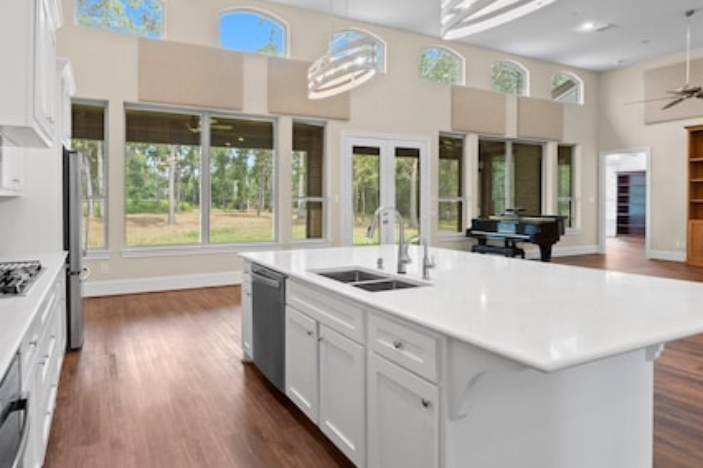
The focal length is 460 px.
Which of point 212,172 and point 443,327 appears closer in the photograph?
point 443,327

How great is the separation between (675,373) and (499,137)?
6.34m

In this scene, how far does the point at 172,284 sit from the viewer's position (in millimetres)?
5943

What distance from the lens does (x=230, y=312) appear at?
4948 millimetres

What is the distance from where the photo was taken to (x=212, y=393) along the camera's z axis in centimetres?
299

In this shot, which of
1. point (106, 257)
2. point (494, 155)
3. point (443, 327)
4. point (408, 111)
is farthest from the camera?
point (494, 155)

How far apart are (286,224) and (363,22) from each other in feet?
11.5

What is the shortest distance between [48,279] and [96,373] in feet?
4.33

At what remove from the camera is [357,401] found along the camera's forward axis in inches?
82.2

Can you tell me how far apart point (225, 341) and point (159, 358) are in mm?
605

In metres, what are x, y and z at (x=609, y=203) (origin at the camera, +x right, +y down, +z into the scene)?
(7.78, -1.00, 14.75)

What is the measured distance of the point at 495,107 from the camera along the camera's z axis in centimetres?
892

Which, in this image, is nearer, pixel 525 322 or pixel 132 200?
pixel 525 322

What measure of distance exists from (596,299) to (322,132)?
18.5 feet

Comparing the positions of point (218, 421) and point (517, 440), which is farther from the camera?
point (218, 421)

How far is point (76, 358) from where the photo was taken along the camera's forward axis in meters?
3.47

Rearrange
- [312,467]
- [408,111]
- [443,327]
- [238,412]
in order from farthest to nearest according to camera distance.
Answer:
[408,111]
[238,412]
[312,467]
[443,327]

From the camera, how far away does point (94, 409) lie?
8.83 feet

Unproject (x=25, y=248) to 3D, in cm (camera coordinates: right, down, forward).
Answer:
(-236, 10, 309)

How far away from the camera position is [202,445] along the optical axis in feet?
7.83

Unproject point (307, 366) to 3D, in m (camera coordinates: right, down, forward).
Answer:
(-0.25, 0.71, 2.52)

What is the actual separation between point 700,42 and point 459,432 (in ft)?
32.6

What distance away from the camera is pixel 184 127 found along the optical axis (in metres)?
6.01
